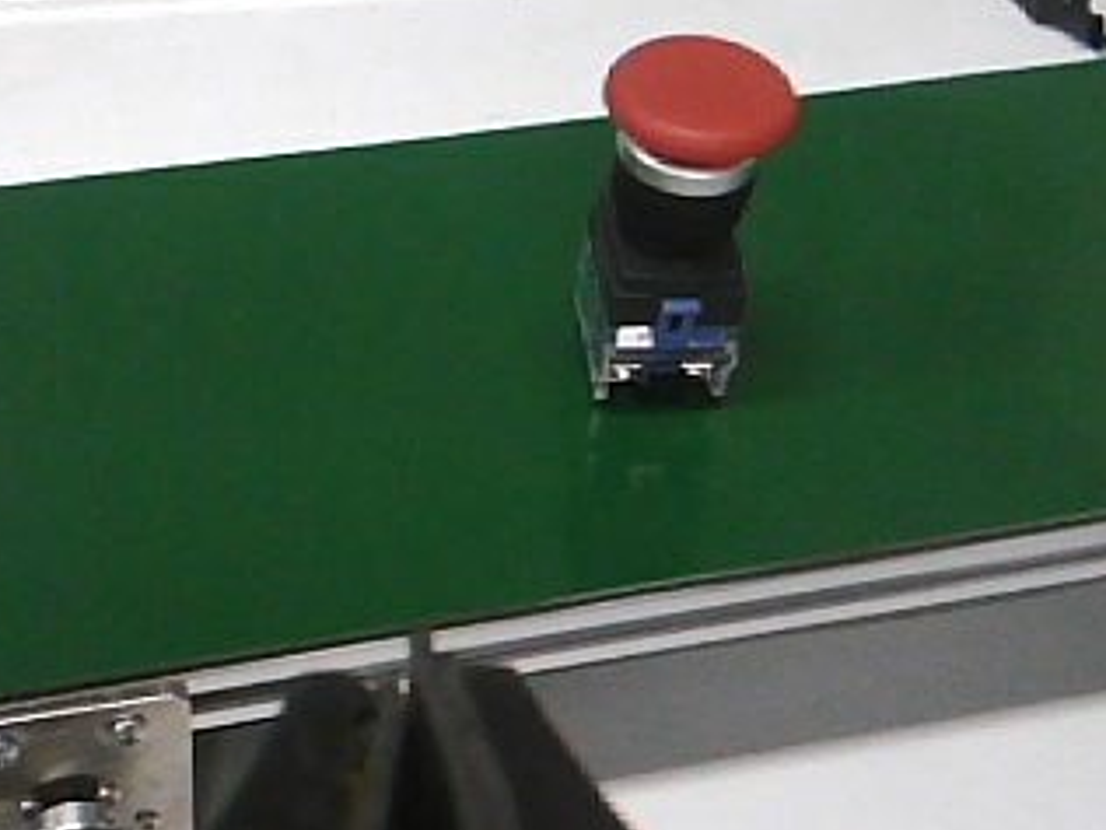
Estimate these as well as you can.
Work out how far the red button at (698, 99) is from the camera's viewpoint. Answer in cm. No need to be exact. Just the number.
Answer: 33
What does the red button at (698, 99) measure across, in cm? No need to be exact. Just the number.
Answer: 4
